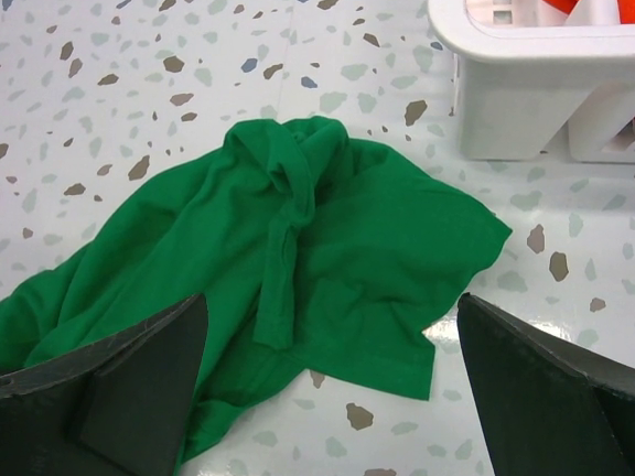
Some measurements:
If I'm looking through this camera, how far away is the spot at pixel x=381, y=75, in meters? 0.353 meters, roughly.
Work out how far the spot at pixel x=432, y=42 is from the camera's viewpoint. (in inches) It's roughly 14.0 inches from the lens.
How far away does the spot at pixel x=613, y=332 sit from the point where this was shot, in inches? 10.5 inches, roughly.
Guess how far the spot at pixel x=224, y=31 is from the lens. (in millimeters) Depth: 394 millimeters.
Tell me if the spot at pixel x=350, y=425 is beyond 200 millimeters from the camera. yes
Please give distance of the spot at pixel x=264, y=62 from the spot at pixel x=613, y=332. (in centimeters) Straight line: 33.5 centimeters.
